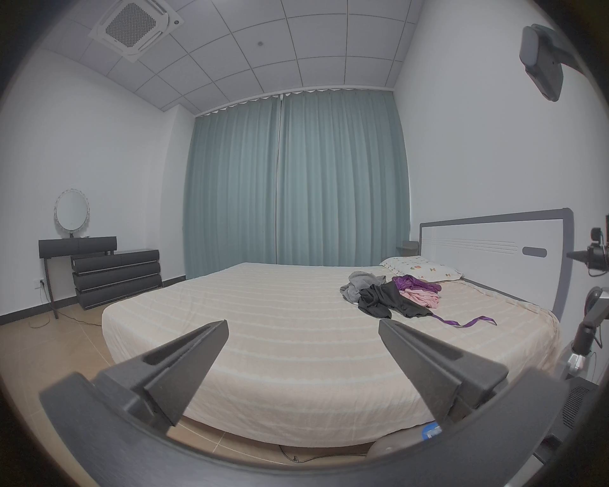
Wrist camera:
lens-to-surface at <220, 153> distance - 215 cm.
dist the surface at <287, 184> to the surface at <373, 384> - 209 cm.
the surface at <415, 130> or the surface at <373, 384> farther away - The surface at <415, 130>.
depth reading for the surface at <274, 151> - 204 cm.
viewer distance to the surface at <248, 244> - 215 cm.
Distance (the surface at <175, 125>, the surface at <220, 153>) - 98 cm.
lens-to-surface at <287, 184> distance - 204 cm.
